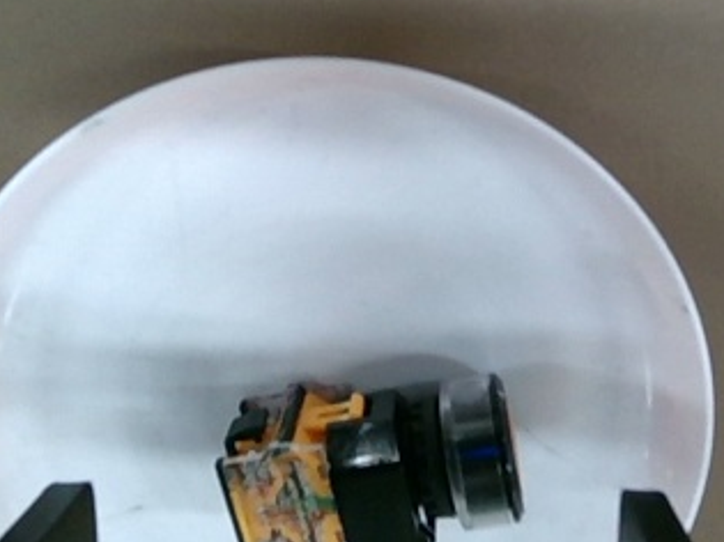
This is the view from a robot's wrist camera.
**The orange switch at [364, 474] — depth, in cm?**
19.9 cm

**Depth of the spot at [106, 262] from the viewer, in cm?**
21.2 cm

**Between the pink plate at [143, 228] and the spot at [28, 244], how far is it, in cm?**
2.5 cm

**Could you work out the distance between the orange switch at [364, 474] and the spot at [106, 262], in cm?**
7.7 cm

